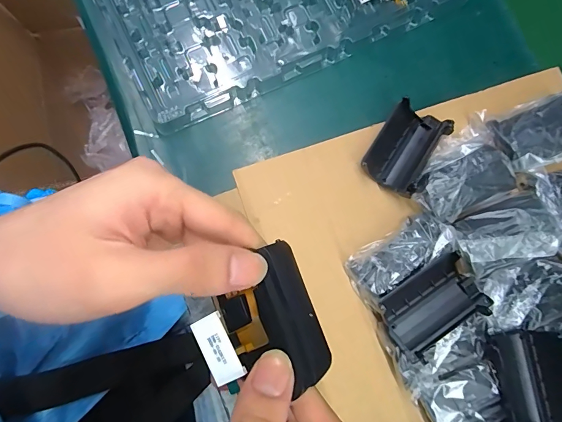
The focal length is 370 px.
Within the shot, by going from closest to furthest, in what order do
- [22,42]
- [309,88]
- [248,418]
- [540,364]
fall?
1. [248,418]
2. [540,364]
3. [309,88]
4. [22,42]

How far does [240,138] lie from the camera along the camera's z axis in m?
0.310

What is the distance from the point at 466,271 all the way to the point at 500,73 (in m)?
0.179

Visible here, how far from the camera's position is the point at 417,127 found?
30.2 cm

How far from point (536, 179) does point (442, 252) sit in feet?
0.319

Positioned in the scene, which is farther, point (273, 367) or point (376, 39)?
point (376, 39)

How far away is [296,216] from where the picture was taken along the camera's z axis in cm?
29.4

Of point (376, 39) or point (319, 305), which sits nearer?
point (319, 305)

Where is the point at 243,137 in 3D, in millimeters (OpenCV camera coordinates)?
(-31, -61, 310)

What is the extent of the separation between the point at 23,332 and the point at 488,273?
382 millimetres

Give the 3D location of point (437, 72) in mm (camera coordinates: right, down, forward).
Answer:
(140, -123, 323)

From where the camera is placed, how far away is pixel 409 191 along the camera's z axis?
10.99 inches

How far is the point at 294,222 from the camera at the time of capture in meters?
0.293

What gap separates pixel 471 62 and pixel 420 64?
0.145ft

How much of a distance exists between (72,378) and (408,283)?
294mm

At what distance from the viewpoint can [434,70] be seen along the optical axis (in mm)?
324

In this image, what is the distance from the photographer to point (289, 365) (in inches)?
6.45

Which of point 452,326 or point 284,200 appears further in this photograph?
point 284,200

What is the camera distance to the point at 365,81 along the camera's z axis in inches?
12.70

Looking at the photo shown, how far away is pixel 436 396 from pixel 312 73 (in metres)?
0.269

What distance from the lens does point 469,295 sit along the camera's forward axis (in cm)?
26.5

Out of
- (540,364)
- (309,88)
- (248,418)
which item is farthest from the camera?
(309,88)

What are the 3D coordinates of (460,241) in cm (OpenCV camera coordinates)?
(13.2, 2.3, 26.8)
